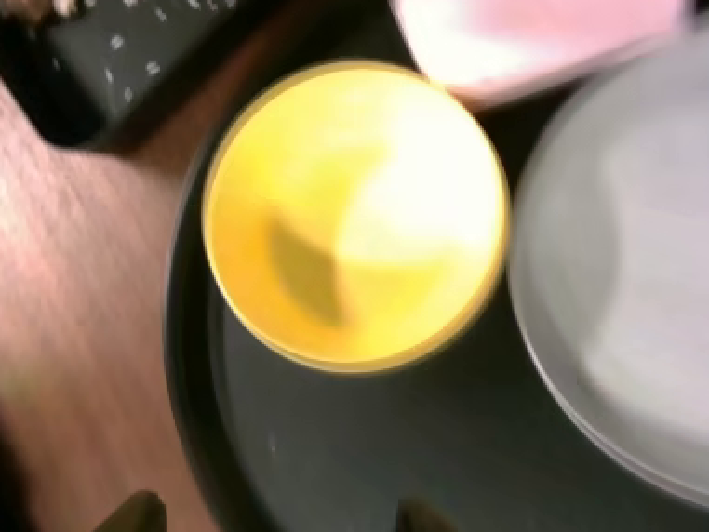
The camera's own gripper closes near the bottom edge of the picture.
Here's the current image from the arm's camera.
how far in front of the tool tip is the large round black tray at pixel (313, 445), along the approach
In centimetres, please.
16.4 centimeters
On which side, left or right, of the fingers is the large round black tray?
right
